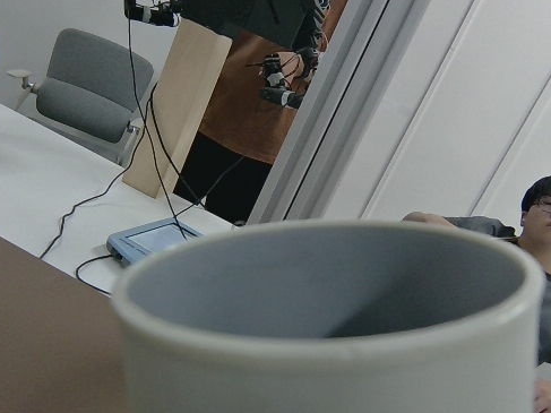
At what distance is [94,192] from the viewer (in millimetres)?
1089

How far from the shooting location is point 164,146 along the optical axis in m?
1.182

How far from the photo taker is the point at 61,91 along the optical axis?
231.0cm

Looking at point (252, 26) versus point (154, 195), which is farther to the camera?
point (154, 195)

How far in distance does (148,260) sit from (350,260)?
57 millimetres

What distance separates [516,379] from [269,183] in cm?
39.6

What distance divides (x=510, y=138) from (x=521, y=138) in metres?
0.040

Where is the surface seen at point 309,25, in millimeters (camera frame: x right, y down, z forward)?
(70, -375, 1080)

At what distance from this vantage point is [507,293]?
116 millimetres

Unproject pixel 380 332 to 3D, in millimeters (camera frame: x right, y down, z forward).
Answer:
(30, 35, 146)

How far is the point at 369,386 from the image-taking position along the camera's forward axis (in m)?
0.079

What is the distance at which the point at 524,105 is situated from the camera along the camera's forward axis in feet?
7.162

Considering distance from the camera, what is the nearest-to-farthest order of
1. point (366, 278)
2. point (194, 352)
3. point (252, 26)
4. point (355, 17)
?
point (194, 352) < point (366, 278) < point (355, 17) < point (252, 26)

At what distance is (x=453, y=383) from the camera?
8.3 cm

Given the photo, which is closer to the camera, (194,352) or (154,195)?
(194,352)

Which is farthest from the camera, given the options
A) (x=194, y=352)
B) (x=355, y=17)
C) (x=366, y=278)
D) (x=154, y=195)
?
(x=154, y=195)

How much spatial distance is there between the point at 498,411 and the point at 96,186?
1.123m

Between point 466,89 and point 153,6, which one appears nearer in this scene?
point 153,6

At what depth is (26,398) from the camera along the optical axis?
40.6cm

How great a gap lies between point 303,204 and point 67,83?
217.7 centimetres

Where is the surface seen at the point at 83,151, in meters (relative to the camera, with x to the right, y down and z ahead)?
(-0.474, -0.137, 1.295)

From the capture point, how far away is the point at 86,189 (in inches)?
42.94
